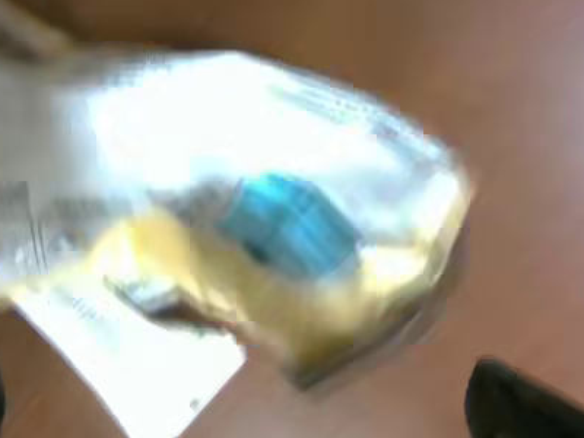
dist pixel 389,184 to the bag at 178,225 in inches?

3.2 inches.

How long would a straight line from pixel 105,89 to pixel 121,175 be in inches?

1.2 inches.

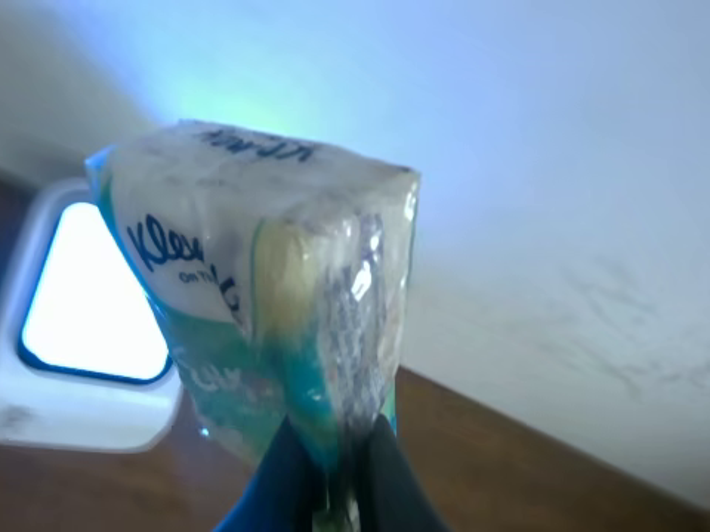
dist pixel 432,160 to pixel 651,287 in inches?

6.6 inches.

How long would a straight line from pixel 457,268 to the scanner at 71,355 be in inches?

8.8 inches.

